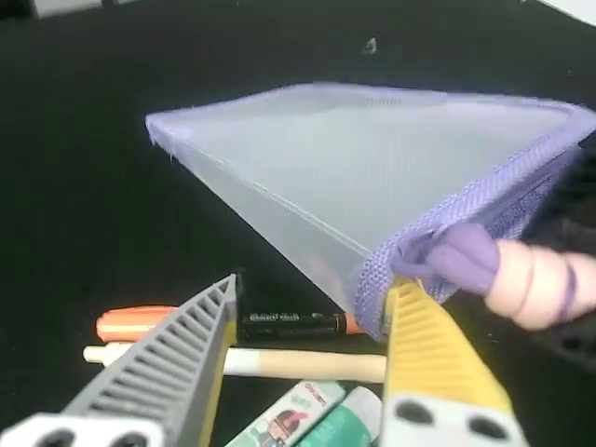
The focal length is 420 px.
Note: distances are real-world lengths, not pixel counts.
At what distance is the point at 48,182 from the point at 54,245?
4.6 cm

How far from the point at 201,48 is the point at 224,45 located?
2.1 centimetres

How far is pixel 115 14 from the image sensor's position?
0.370 m

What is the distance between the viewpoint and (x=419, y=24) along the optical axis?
41.4cm

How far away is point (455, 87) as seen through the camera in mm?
359

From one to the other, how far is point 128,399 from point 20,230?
7.59 inches

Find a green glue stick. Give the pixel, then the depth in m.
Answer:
[312, 419], 0.180 m

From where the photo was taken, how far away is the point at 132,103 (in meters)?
0.302

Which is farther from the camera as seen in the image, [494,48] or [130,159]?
[494,48]

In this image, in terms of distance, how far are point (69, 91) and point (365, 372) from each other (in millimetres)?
273

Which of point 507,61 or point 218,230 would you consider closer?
point 218,230

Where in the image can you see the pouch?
(373,176)

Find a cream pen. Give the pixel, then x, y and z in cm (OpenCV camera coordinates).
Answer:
[289,363], at (0.1, 6.7, 19.4)

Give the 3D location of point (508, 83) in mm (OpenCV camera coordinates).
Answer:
(195, -117, 373)

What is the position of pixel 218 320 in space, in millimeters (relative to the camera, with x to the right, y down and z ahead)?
(-17, 26, 108)

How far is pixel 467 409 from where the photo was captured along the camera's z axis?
74 mm

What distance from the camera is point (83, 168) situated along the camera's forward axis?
0.862 feet

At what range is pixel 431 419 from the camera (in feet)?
0.245

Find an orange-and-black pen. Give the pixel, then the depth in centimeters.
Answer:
[285,324], 21.4 centimeters

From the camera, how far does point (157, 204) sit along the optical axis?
0.252 meters

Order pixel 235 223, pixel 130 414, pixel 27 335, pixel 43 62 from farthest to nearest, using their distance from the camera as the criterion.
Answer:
pixel 43 62
pixel 235 223
pixel 27 335
pixel 130 414
